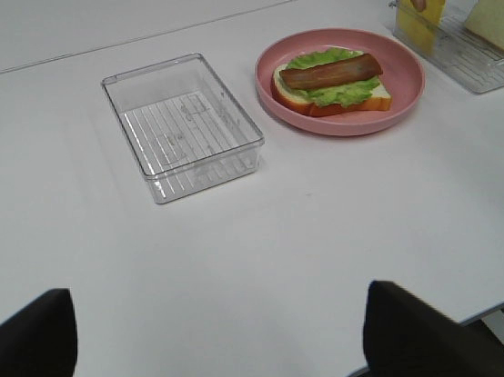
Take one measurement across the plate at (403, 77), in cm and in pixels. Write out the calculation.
Real size ≈ 20.4 cm
Edge pixels: (256, 82), (424, 82)
Apparent size = 424 - 256 = 168 px
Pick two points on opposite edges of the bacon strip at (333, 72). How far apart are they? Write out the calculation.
Real size ≈ 12.2 cm
Edge pixels: (285, 82), (379, 64)
Apparent size = √((379 - 285)² + (82 - 64)²) = 96 px
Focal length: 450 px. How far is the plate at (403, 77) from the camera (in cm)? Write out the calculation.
Depth = focal length × real size / apparent size = 450 × 20.4 / 168 = 54.6 cm
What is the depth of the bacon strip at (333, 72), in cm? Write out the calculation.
Depth = focal length × real size / apparent size = 450 × 12.2 / 96 = 57.2 cm
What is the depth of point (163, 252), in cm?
43.5
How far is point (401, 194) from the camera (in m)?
0.47
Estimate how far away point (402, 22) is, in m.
0.65
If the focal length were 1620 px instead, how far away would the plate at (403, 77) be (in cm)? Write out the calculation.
Depth = focal length × real size / apparent size = 1620 × 20.4 / 168 = 196.7 cm
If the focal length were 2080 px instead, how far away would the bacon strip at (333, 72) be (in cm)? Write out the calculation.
Depth = focal length × real size / apparent size = 2080 × 12.2 / 96 = 264.3 cm
